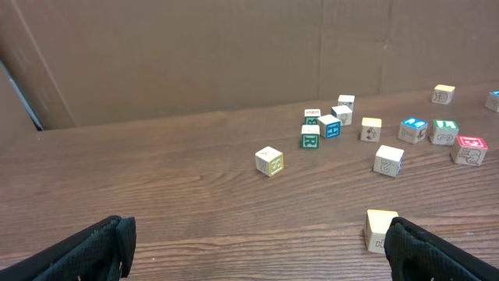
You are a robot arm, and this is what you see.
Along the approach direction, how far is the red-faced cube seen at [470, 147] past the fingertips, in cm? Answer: 23.9 centimetres.
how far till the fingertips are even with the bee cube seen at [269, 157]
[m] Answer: 0.257 metres.
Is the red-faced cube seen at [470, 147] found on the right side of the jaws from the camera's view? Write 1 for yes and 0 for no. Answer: 1
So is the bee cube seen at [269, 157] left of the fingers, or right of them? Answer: Right.
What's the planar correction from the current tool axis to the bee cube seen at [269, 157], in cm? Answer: Right by 2.8 centimetres and down by 11.5 centimetres.
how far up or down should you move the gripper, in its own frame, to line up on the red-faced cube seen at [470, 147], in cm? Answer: Down by 9.0 centimetres.
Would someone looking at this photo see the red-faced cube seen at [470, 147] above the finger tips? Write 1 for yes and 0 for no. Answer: 1.
